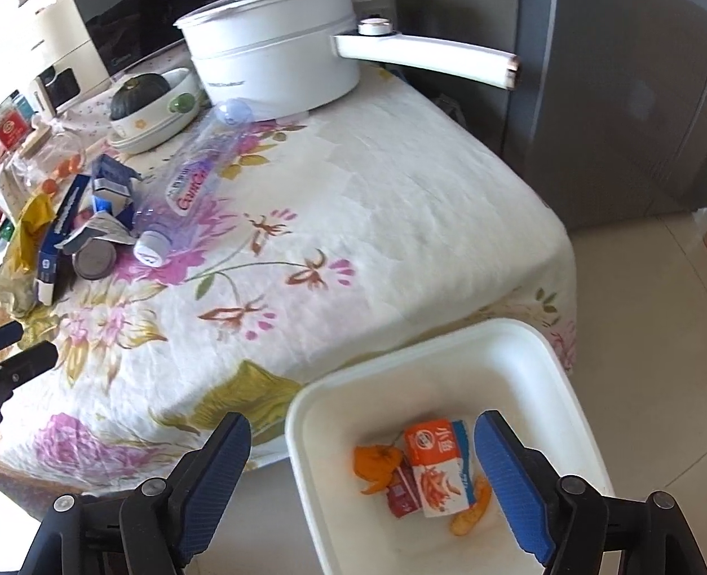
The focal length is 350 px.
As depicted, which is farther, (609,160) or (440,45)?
(609,160)

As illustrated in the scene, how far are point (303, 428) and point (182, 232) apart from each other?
19.9 centimetres

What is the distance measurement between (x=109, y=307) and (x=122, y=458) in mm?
147

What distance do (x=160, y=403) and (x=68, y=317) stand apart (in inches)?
7.65

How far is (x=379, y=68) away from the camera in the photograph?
0.475 m

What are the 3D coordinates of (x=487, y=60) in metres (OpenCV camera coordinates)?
(0.126, -0.225, 0.266)

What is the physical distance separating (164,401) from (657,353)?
2.479 ft

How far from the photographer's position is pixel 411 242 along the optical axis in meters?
0.266

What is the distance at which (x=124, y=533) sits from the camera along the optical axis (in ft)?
0.156

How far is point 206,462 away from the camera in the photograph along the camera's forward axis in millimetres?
79

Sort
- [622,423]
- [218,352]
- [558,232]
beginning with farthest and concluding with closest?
[622,423] → [558,232] → [218,352]

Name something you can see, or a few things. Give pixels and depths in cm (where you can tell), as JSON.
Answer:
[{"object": "white bin", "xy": [553, 369], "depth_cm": 24.1}, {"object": "orange-and-white snack packet", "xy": [440, 463], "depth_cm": 38.5}, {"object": "grey fridge", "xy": [643, 68]}]

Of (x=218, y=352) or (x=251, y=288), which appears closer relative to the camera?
(x=218, y=352)

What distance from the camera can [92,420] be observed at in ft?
0.724

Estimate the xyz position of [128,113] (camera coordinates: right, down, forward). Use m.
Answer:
(-0.337, -0.271, 0.395)

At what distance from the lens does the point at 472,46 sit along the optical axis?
10.88 inches

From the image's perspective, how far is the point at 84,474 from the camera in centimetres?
26.4

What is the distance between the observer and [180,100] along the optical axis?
1.261 ft
